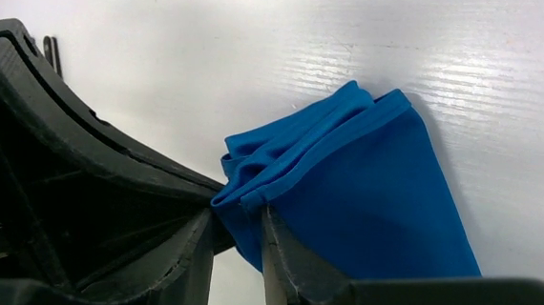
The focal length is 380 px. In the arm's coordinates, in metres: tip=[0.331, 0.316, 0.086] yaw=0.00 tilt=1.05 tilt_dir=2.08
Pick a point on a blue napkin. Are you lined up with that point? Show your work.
Blue napkin: pixel (346, 169)
Spot straight below the gripper: (312, 203)
Offset right in the image ≈ 0.031 m
Offset up in the image ≈ 0.018 m
Image right, in the arm's axes = (cos(yaw), sin(yaw)) = (cos(0.00), sin(0.00)) = (1.000, 0.000)
Image up, in the arm's axes = (-sin(yaw), cos(yaw)) = (0.000, 1.000)
Move = offset right · image right + offset up · image up = 0.031 · (1.000, 0.000) + 0.018 · (0.000, 1.000) = (0.031, 0.018) m
New position = tip + move = (0.331, 0.316) + (0.031, 0.018) = (0.362, 0.334) m
Length of the move = √(0.031² + 0.018²) = 0.036 m
Lined up (within 0.02 m)? 0.036 ≥ 0.02, so no
